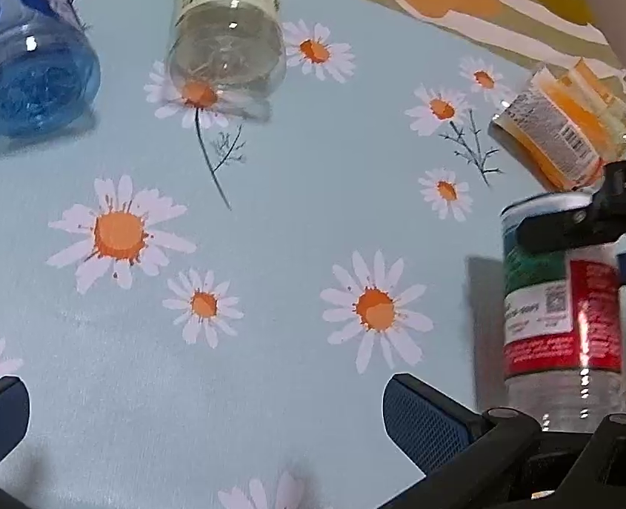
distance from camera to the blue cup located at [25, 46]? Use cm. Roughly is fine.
20 cm
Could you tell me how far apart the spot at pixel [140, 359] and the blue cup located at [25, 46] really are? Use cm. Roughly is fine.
15 cm
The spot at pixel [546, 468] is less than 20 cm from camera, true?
yes
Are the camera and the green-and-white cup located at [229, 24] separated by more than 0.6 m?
no
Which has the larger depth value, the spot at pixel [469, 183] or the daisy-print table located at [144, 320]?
the spot at pixel [469, 183]
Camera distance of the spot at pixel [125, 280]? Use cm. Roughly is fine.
24 cm
